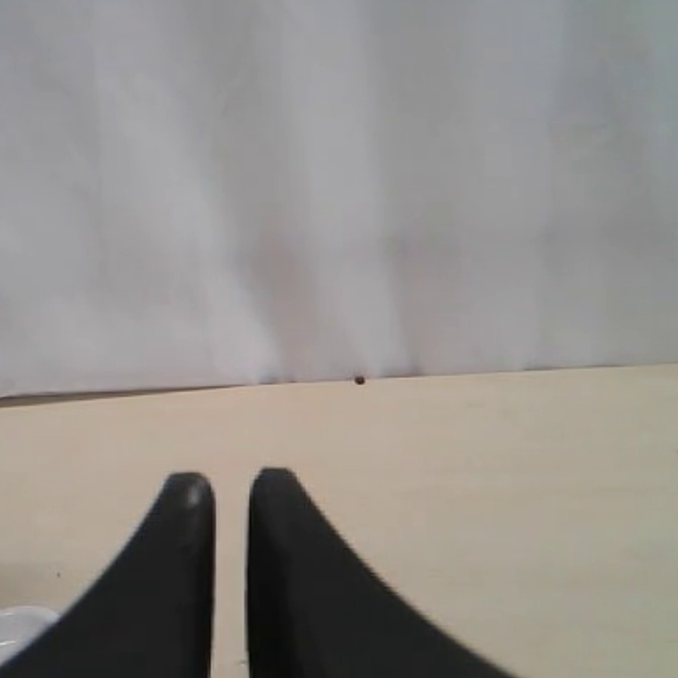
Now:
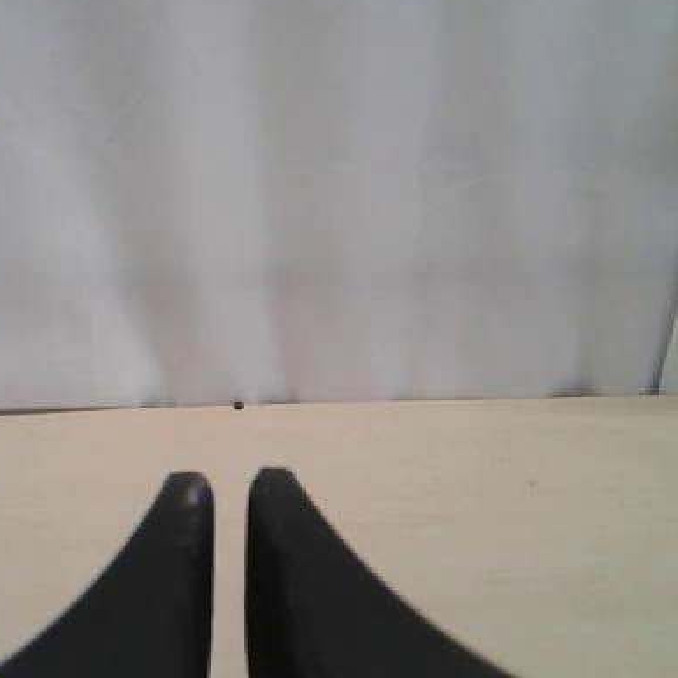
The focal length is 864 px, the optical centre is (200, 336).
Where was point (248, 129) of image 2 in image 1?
[361, 97]
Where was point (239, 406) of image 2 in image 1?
[361, 381]
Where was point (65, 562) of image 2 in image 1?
hidden
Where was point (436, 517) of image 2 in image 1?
[575, 490]
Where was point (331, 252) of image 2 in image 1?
[452, 219]
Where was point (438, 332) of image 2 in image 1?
[571, 298]
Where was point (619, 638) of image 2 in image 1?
out of view
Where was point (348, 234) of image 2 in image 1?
[470, 199]
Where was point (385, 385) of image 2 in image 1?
[515, 355]
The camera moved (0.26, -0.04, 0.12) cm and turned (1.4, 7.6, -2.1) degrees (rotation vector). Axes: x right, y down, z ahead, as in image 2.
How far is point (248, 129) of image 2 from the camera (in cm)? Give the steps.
Match in image 1: (361, 97)
Lens distortion: small
Corrected for the turn = (361, 97) rotated by (-1.4, -7.6, 2.1) degrees = (252, 127)
Parallax in x = 252 − 248 = 4 px, too small to triangulate
Depth ≈ 63.7 cm
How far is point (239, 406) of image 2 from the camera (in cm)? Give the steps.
Match in image 1: (361, 381)
Lens distortion: small
Corrected for the turn = (361, 381) rotated by (-1.4, -7.6, 2.1) degrees = (243, 405)
Parallax in x = 243 − 239 = 4 px, too small to triangulate
Depth ≈ 72.8 cm
